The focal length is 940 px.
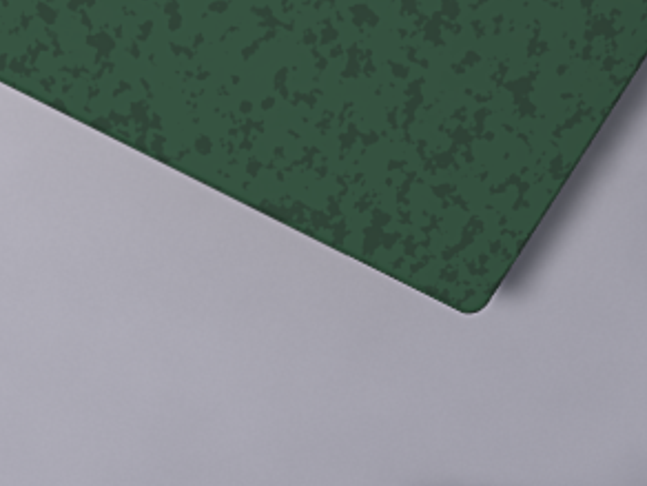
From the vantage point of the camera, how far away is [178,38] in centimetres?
14.1

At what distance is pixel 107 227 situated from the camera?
174 mm

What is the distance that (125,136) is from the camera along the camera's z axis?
5.70 inches

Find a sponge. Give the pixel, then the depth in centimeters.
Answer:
[309, 7], 14.1 centimeters

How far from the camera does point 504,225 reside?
153mm

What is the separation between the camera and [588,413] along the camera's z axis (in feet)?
0.632

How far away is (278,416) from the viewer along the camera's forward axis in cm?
18.8
